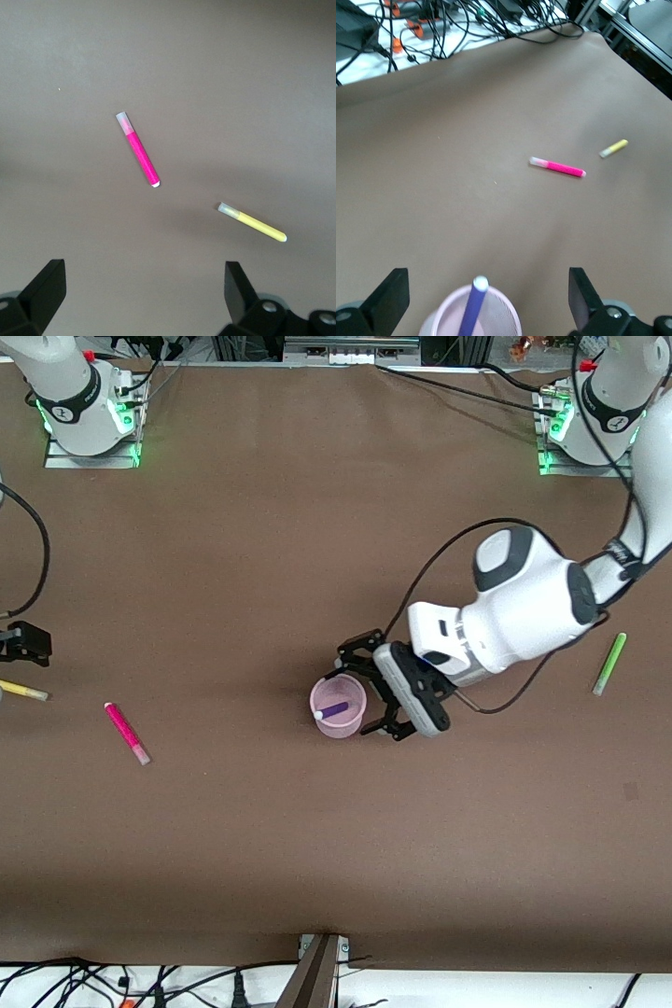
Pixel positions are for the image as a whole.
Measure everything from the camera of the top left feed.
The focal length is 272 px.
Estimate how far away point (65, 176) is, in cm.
45.7
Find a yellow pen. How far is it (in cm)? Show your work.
Location: (252, 223)
Endpoints: (218, 205), (286, 239)
Apparent span = sqrt((286 - 218)^2 + (239 - 205)^2) = 76 px
Physical span: about 13.5 cm
Distance from the camera = focal length * physical span / apparent span = 272 * 13.5 / 76 = 48.3 cm
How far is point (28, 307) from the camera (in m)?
0.112
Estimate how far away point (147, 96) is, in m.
0.429
